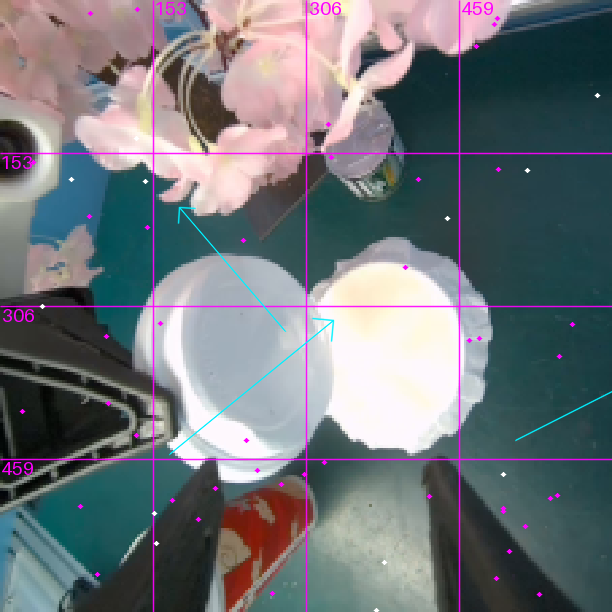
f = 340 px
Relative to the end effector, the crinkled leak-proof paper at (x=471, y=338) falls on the right.
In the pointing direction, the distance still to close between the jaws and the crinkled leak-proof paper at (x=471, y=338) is 8.5 centimetres.
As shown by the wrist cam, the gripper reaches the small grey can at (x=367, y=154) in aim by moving up.
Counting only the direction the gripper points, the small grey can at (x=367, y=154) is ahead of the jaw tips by 30.7 centimetres.
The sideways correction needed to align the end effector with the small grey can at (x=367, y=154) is 5.0 centimetres right.
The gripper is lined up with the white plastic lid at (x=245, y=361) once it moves 2.7 centimetres left and 1.0 centimetres up.
